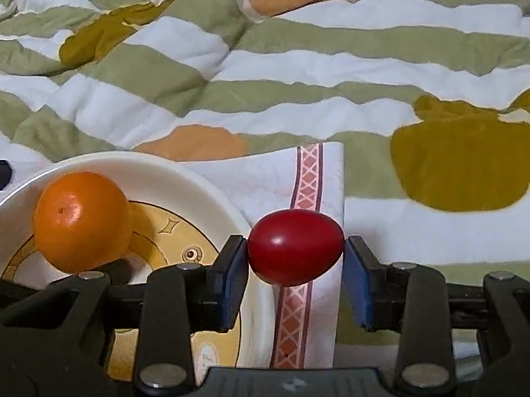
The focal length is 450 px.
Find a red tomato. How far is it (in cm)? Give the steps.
Pixel: (291, 246)
Edges: (295, 209), (295, 285)
Size in pixels = 285 - 209 = 76 px
Physical size ~ 2.5 cm
Depth = focal length * physical size / size in pixels = 450 * 2.5 / 76 = 14.8 cm
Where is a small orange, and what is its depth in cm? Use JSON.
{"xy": [81, 216], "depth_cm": 21.6}
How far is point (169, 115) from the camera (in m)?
0.57
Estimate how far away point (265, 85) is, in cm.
61.0
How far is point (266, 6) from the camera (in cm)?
69.5
